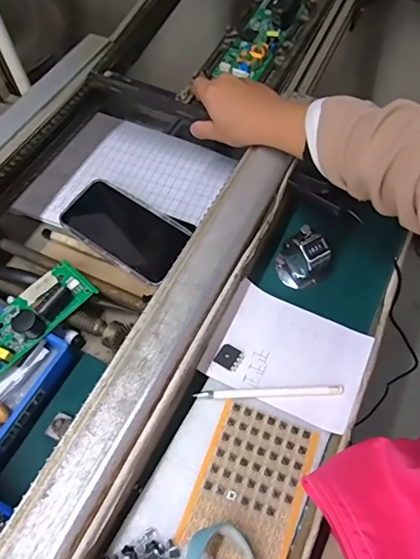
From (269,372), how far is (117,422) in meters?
0.149

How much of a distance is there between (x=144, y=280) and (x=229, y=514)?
0.262m

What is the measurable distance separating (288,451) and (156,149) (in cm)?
45.8

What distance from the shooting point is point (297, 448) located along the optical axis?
1.163 ft

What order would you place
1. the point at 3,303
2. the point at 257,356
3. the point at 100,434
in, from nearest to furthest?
the point at 100,434 < the point at 257,356 < the point at 3,303

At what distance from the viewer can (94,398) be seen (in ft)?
1.078

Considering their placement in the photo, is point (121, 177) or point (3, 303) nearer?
point (3, 303)

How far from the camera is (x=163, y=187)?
0.586m

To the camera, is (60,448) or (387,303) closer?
(60,448)

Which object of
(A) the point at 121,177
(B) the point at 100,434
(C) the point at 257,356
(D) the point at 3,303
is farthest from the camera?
(A) the point at 121,177

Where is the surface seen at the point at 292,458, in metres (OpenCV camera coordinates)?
(0.070, 0.154, 0.350)

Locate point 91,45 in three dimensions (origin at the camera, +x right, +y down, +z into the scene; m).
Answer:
(-0.154, -0.304, 0.580)

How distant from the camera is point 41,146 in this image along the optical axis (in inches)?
20.47

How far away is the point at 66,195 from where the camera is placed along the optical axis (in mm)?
581

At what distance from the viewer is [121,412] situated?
31.7cm

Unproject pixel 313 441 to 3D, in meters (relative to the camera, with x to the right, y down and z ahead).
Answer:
(0.091, 0.142, 0.357)

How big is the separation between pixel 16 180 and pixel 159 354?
11.95 inches

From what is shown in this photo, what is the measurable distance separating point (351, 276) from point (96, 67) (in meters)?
0.408

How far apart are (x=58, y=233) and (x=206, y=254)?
25.6 cm

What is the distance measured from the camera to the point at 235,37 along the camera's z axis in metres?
0.583

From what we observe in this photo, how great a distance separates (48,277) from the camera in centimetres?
46.6

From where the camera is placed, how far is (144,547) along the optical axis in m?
0.312

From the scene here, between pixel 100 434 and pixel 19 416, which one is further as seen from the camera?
pixel 19 416
